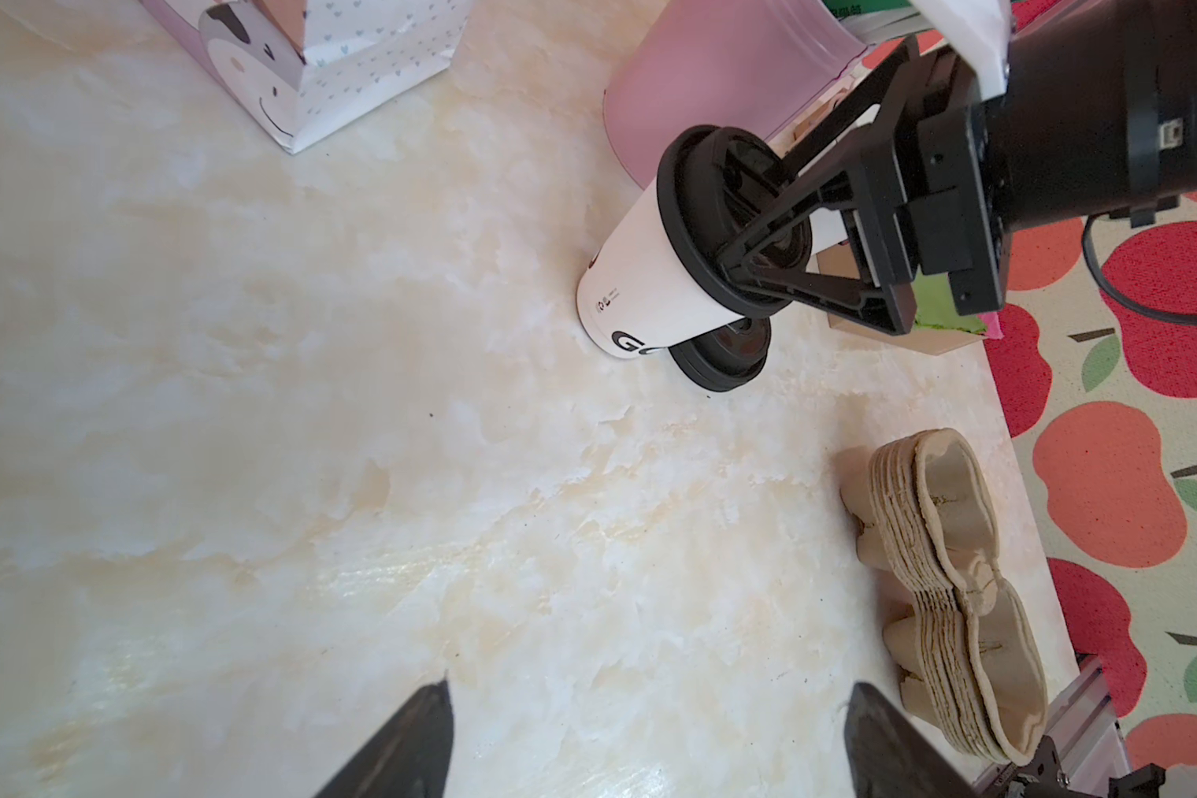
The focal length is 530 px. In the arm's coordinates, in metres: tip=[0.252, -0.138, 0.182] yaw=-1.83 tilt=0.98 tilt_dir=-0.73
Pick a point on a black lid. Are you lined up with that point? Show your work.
Black lid: pixel (719, 358)
Spot straight below the gripper: (414, 660)
Error right in the picture: about 0.164 m
Error up in the picture: about 0.168 m
Picture right, in the arm's axes = (cos(yaw), sin(yaw)) = (cos(-1.83), sin(-1.83)) = (-0.256, -0.967)
Picture up, in the arm's axes = (-sin(yaw), cos(yaw)) = (0.967, -0.256)
Move = error right * picture right + error up * picture up = 0.164 * (-0.256, -0.967) + 0.168 * (0.967, -0.256) = (0.120, -0.202) m
New position = tip + move = (0.252, -0.138) + (0.120, -0.202) = (0.372, -0.340) m
Distance to move = sqrt(0.120^2 + (-0.202)^2) = 0.235 m
Lined up (within 0.02 m)? 0.235 >= 0.02, so no
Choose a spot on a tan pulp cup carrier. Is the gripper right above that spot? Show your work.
Tan pulp cup carrier: pixel (919, 499)
Spot straight below the gripper: (414, 660)
Error right in the picture: about 0.297 m
Error up in the picture: about 0.085 m
Picture right, in the arm's axes = (cos(yaw), sin(yaw)) = (cos(-1.83), sin(-1.83)) = (-0.256, -0.967)
Picture up, in the arm's axes = (-sin(yaw), cos(yaw)) = (0.967, -0.256)
Move = error right * picture right + error up * picture up = 0.297 * (-0.256, -0.967) + 0.085 * (0.967, -0.256) = (0.006, -0.309) m
New position = tip + move = (0.252, -0.138) + (0.006, -0.309) = (0.258, -0.447) m
Distance to move = sqrt(0.006^2 + (-0.309)^2) = 0.309 m
Lined up (within 0.02 m)? 0.309 >= 0.02, so no
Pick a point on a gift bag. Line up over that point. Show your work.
Gift bag: pixel (315, 27)
Spot straight below the gripper: (414, 660)
Error right in the picture: about -0.082 m
Error up in the picture: about 0.209 m
Picture right, in the arm's axes = (cos(yaw), sin(yaw)) = (cos(-1.83), sin(-1.83)) = (-0.256, -0.967)
Picture up, in the arm's axes = (-sin(yaw), cos(yaw)) = (0.967, -0.256)
Move = error right * picture right + error up * picture up = -0.082 * (-0.256, -0.967) + 0.209 * (0.967, -0.256) = (0.223, 0.026) m
New position = tip + move = (0.252, -0.138) + (0.223, 0.026) = (0.475, -0.112) m
Distance to move = sqrt(0.223^2 + 0.026^2) = 0.225 m
Lined up to begin with (within 0.02 m)? 0.225 >= 0.02, so no
